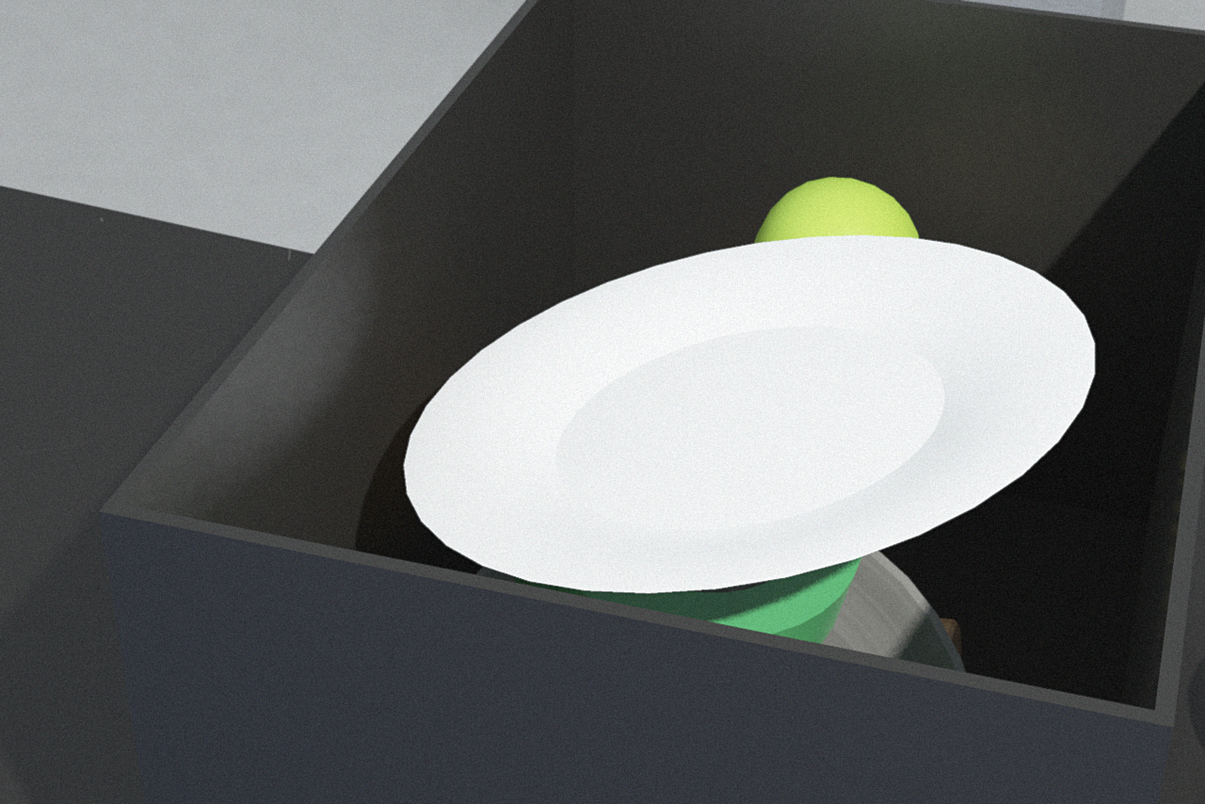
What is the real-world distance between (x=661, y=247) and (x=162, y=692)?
38.3cm

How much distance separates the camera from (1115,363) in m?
0.844

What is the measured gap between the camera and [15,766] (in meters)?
0.758

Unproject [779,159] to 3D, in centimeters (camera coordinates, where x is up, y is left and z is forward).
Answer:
(9.7, -7.1, 83.9)

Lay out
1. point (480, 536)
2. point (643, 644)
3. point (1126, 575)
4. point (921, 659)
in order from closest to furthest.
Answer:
point (643, 644), point (480, 536), point (921, 659), point (1126, 575)

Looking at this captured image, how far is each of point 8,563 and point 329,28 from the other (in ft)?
8.390

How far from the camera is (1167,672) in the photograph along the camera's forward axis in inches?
18.65

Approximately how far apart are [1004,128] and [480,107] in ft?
0.678

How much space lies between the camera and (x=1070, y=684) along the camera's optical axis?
794 millimetres

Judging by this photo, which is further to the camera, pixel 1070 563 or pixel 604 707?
pixel 1070 563

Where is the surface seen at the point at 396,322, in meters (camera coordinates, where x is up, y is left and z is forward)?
(0.026, 0.068, 0.693)

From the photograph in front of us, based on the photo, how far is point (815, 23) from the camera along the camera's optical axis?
2.634 ft

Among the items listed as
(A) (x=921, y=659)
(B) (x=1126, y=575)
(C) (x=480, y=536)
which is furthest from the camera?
(B) (x=1126, y=575)

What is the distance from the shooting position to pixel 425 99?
3114mm

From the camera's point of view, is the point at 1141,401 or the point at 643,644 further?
the point at 1141,401

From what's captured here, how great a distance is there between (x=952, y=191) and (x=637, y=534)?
291 millimetres

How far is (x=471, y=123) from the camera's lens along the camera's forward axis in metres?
0.732

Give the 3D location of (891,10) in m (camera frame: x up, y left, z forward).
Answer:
(0.147, -0.109, 0.791)

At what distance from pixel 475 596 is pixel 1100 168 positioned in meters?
0.397

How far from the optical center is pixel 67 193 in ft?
9.400

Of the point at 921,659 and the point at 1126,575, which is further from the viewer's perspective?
the point at 1126,575

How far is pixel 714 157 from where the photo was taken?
0.847 meters

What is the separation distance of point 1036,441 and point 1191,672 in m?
0.270
